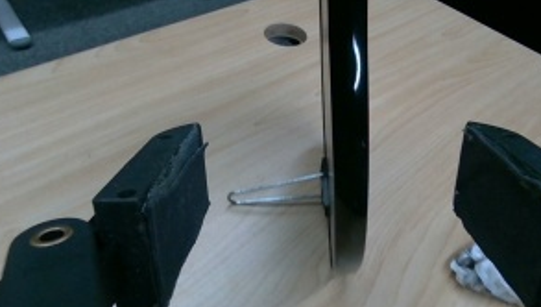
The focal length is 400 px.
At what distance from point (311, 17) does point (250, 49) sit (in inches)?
4.19

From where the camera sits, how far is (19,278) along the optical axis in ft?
0.208

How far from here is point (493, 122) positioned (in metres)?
0.382

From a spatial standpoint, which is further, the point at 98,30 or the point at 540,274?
the point at 98,30

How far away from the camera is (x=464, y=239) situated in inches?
11.32

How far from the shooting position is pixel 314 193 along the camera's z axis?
309 mm

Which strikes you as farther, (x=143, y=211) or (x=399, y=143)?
(x=399, y=143)

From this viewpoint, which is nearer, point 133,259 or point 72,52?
point 133,259

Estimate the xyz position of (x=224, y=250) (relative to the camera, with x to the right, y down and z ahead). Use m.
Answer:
(-0.030, 0.065, 0.272)

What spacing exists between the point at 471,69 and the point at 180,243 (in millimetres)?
448

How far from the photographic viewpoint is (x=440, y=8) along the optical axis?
540 millimetres

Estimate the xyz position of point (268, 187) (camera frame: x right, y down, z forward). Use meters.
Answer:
(-0.001, 0.026, 0.310)

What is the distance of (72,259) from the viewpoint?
0.067 meters

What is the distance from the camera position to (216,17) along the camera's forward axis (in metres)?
0.476

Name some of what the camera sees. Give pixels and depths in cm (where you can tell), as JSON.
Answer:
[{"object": "black lacquered plaque", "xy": [346, 104]}, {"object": "thin wire stand", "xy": [277, 191]}, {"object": "desk", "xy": [98, 115], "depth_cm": 35.2}]

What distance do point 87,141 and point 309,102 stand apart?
193mm

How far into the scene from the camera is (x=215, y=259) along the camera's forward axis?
0.877 ft
